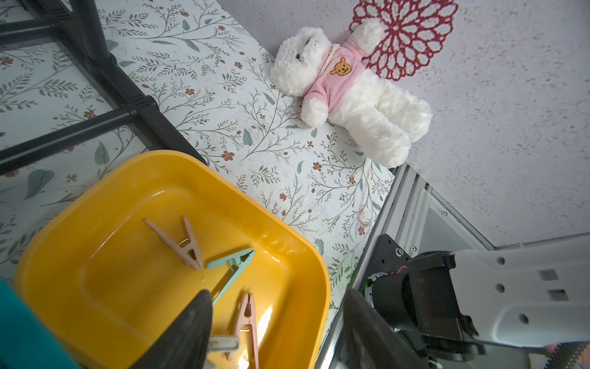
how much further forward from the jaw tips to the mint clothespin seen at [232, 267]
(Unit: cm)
11.6

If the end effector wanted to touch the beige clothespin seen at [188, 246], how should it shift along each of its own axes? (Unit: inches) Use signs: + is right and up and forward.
[-4.2, -3.2, 4.7]

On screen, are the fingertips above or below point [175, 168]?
Below.

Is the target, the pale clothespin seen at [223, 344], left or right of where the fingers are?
left

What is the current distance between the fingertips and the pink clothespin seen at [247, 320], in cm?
16.8

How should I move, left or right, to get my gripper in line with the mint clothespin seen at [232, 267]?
left

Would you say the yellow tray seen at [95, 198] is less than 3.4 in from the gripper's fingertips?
No.

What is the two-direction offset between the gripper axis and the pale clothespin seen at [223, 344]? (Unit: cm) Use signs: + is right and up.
[-5.7, -14.3]

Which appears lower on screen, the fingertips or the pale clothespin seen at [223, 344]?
The pale clothespin seen at [223, 344].

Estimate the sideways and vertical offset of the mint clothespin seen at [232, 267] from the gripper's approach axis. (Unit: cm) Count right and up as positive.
[-5.8, -10.9]

